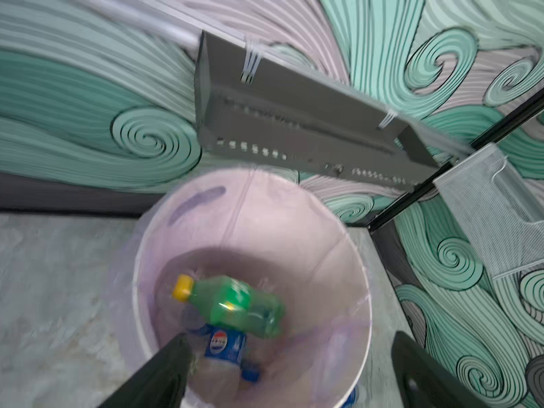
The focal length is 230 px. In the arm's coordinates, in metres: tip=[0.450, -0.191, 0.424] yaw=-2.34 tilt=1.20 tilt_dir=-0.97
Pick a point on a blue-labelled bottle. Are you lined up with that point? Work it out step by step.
Blue-labelled bottle: at (222, 346)
Spot straight below the gripper: (176, 396)
Offset right in the image ≈ 0.036 m
Offset up in the image ≈ 0.050 m
Image right, in the arm's axes = (cos(yaw), sin(yaw)) = (cos(-2.34), sin(-2.34)) = (-0.696, -0.718)
Image up, in the arm's axes = (-sin(yaw), cos(yaw)) = (0.718, -0.696)
Move = offset right × image right + offset up × image up = 0.036 × (-0.696, -0.718) + 0.050 × (0.718, -0.696) = (0.011, -0.061) m
Goal = tip + move = (0.450, -0.191) + (0.011, -0.061) = (0.461, -0.252) m
Distance to move = √(0.011² + (-0.061)²) = 0.062 m
Lined up (within 0.02 m)? 0.062 ≥ 0.02, so no
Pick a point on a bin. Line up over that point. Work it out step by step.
Bin: at (359, 270)
Spot straight below the gripper: (176, 396)
Offset right in the image ≈ 0.166 m
Offset up in the image ≈ 0.116 m
Image right, in the arm's axes = (cos(yaw), sin(yaw)) = (cos(-2.34), sin(-2.34)) = (-0.696, -0.718)
Image up, in the arm's axes = (-sin(yaw), cos(yaw)) = (0.718, -0.696)
Move = offset right × image right + offset up × image up = 0.166 × (-0.696, -0.718) + 0.116 × (0.718, -0.696) = (-0.032, -0.200) m
Goal = tip + move = (0.450, -0.191) + (-0.032, -0.200) = (0.418, -0.391) m
Distance to move = √((-0.032)² + (-0.200)²) = 0.203 m
Already lined up (within 0.02 m)? 0.203 ≥ 0.02, so no
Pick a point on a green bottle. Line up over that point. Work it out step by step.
Green bottle: at (231, 303)
Spot straight below the gripper: (176, 396)
Offset right in the image ≈ 0.032 m
Offset up in the image ≈ 0.096 m
Image right, in the arm's axes = (cos(yaw), sin(yaw)) = (cos(-2.34), sin(-2.34)) = (-0.696, -0.718)
Image up, in the arm's axes = (-sin(yaw), cos(yaw)) = (0.718, -0.696)
Move = offset right × image right + offset up × image up = 0.032 × (-0.696, -0.718) + 0.096 × (0.718, -0.696) = (0.047, -0.090) m
Goal = tip + move = (0.450, -0.191) + (0.047, -0.090) = (0.497, -0.281) m
Distance to move = √(0.047² + (-0.090)²) = 0.102 m
Already lined up (within 0.02 m)? 0.102 ≥ 0.02, so no
